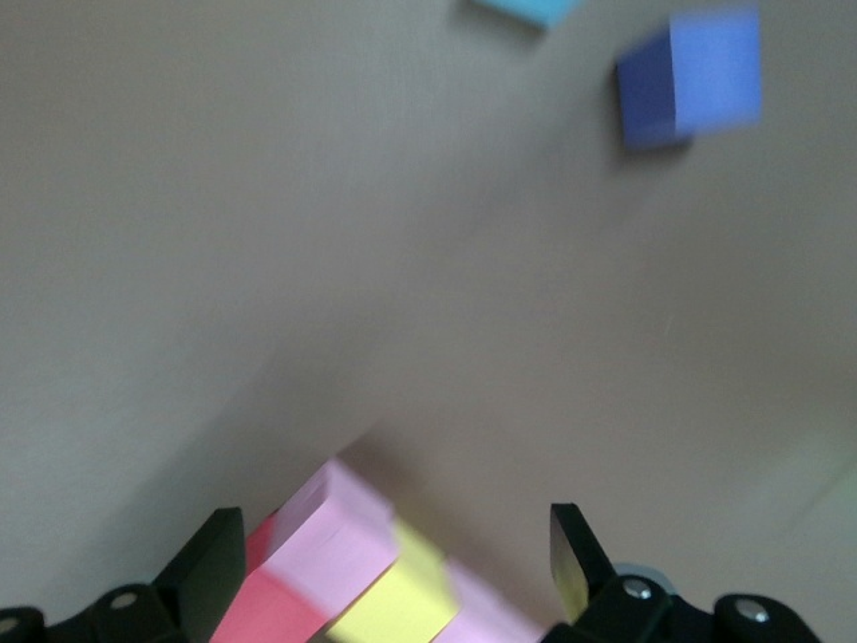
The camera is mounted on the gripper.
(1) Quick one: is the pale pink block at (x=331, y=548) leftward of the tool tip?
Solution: Yes.
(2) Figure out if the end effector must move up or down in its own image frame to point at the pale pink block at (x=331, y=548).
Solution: Down.
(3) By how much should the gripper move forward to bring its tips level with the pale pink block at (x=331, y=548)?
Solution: 0.149 m.
